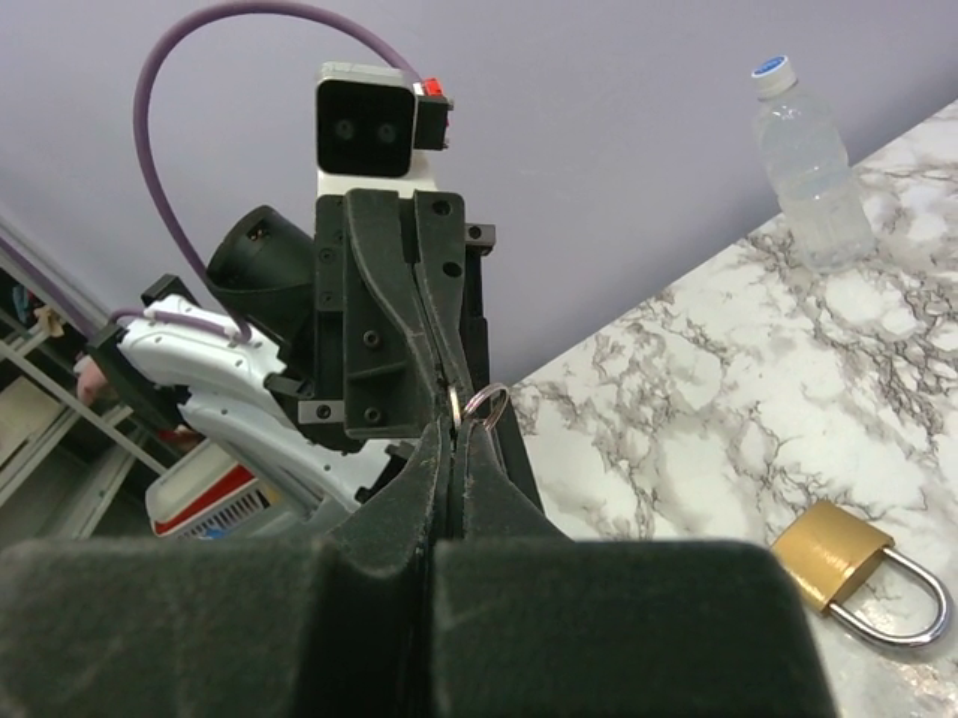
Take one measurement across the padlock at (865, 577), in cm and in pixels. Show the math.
Actual span ≈ 6.0 cm
Edge pixels: (840, 620), (890, 536)
Span in the image = √((890 - 840)² + (620 - 536)²) = 98 px
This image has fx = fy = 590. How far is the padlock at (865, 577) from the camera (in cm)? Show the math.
Distance from the camera = focal length · actual span / span in the image = 590 · 6.0 / 98 = 36.1 cm
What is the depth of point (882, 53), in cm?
65.8
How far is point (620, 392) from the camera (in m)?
0.634
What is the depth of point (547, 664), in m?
0.030
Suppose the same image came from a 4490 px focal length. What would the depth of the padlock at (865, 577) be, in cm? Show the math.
Distance from the camera = focal length · actual span / span in the image = 4490 · 6.0 / 98 = 274.9 cm
